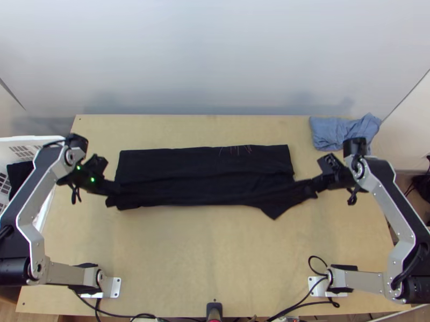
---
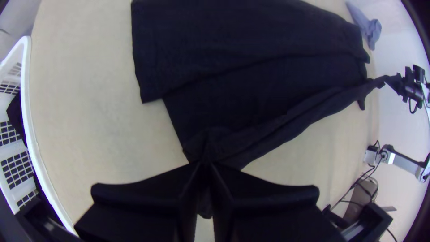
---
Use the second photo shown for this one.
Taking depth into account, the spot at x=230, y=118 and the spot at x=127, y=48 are 6.5 inches apart.
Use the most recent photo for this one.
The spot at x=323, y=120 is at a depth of 9.8 inches.
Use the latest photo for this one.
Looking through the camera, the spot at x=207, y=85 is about 7.7 inches away.
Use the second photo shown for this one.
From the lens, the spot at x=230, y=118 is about 8.1 inches away.
